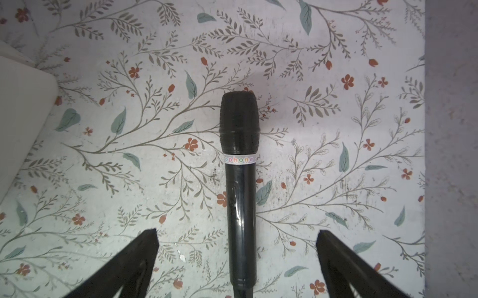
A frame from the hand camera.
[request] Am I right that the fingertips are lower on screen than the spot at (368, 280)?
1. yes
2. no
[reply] 2. no
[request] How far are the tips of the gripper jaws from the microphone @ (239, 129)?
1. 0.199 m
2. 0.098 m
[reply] 2. 0.098 m
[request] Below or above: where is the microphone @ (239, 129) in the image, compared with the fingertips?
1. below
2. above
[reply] 2. above
